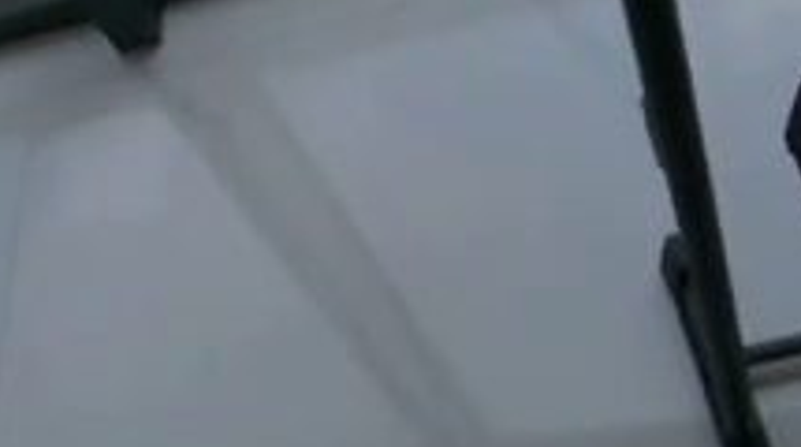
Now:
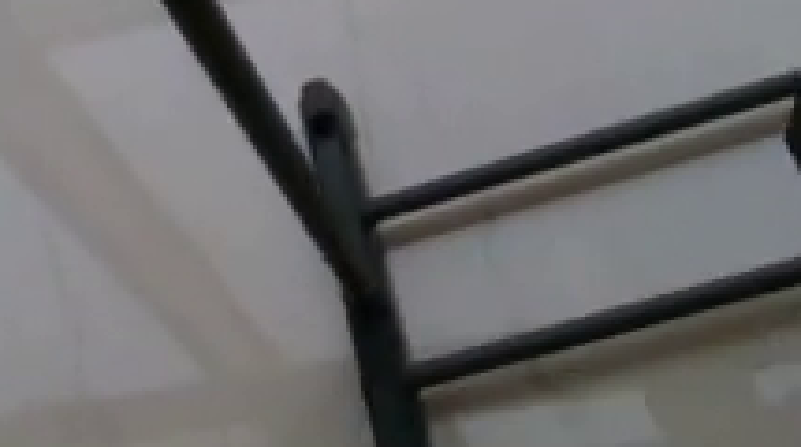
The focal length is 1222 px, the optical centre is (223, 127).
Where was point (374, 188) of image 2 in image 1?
[746, 336]
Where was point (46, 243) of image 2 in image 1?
[423, 372]
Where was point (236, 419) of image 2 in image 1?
out of view
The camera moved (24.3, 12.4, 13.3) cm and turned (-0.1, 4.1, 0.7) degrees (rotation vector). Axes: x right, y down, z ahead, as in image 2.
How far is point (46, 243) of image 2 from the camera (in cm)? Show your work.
Same point in image 1: (423, 372)
Lens distortion: small
Without the rotation = (423, 372) rotated by (0.1, -4.1, -0.7) degrees = (337, 366)
Shift in x = 337 - 46 = 291 px
Pixels from centre = 337 - 223 = 114 px
Depth = (focal length * move right - pixels from centre * move ahead) / shift = (1222 * 24.3 - 114 * 13.3) / 291 = (29694.6 - 1516.2) / 291 = 28178.4 / 291 = 96.8 cm
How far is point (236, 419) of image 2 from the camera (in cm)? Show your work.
Same point in image 1: out of view, so can't triangulate
Depth by eye ~ 85.3 cm
